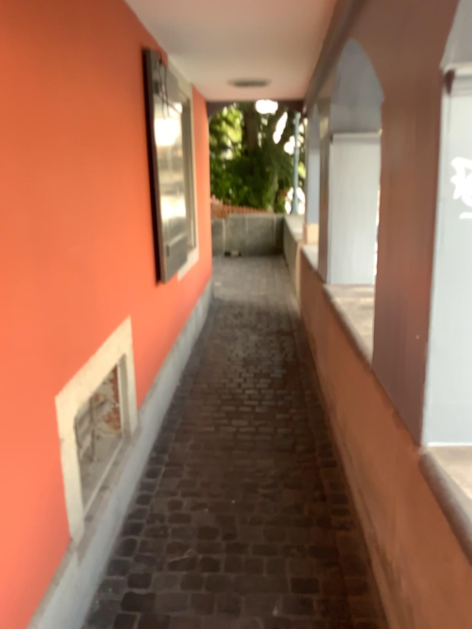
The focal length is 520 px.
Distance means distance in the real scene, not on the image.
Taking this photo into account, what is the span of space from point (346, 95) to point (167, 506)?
8.24ft

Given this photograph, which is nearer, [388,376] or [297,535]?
[388,376]

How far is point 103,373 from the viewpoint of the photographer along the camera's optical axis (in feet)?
6.92

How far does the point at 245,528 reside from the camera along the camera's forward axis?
84.4 inches

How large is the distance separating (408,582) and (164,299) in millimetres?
2270

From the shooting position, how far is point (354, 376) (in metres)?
2.21

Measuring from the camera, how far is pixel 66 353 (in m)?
1.65

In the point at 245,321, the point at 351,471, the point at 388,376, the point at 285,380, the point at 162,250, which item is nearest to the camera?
the point at 388,376

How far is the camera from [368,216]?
10.4 ft

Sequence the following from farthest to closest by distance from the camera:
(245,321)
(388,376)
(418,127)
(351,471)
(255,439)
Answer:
1. (245,321)
2. (255,439)
3. (351,471)
4. (388,376)
5. (418,127)

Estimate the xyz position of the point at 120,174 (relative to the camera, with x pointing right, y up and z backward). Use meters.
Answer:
(-0.52, 0.62, -2.33)

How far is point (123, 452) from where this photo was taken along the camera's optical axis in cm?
239

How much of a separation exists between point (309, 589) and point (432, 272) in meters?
1.23

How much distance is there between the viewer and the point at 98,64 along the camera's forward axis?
2.00 metres

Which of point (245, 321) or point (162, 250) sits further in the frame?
point (245, 321)

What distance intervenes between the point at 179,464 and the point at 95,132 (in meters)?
1.62

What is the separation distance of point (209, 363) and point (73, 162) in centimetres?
244

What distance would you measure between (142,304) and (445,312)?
5.81 feet

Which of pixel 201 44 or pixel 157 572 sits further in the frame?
pixel 201 44

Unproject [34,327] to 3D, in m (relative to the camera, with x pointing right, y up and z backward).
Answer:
(-0.55, -0.04, -1.41)

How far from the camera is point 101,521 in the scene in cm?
197

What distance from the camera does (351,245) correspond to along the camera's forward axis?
333 centimetres

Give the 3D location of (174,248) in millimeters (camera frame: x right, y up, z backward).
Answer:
(-410, 424, -3414)
